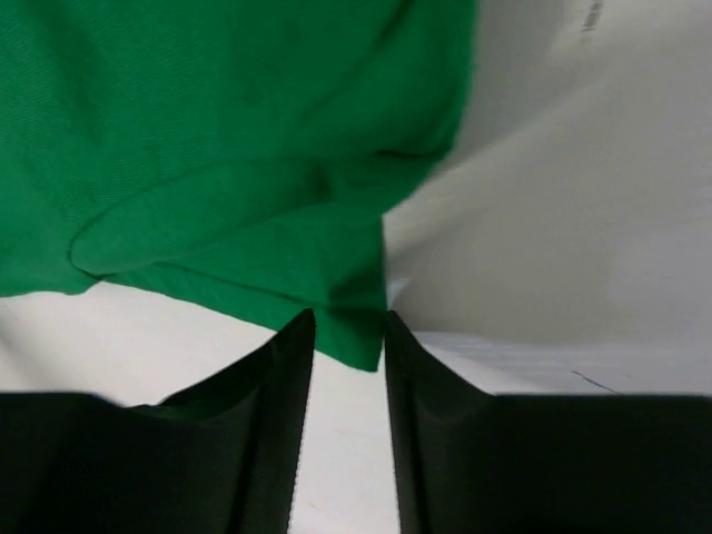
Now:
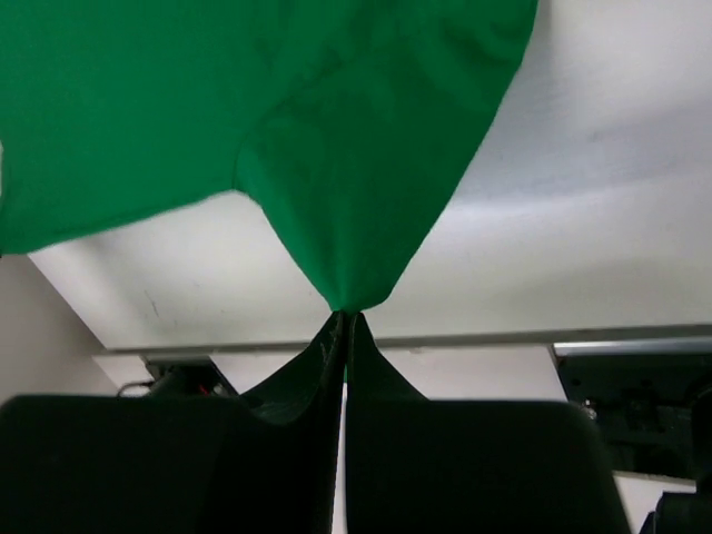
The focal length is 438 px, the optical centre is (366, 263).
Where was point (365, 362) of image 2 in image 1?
on the gripper
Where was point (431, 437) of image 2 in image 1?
on the gripper
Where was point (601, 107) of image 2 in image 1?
out of view
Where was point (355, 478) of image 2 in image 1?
on the gripper
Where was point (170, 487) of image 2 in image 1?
on the gripper
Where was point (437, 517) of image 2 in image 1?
on the gripper
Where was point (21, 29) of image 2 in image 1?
out of view
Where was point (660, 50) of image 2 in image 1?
out of view
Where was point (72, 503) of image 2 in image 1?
on the gripper
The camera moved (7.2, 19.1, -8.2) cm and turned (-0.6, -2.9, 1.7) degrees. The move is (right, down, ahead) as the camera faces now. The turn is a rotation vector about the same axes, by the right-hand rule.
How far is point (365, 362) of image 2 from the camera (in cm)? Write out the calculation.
In image 1: it moves with the camera, so can't triangulate
Estimated depth ≈ 9.8 cm
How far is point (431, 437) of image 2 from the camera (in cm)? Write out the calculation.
In image 1: it moves with the camera, so can't triangulate
Estimated depth ≈ 3.2 cm
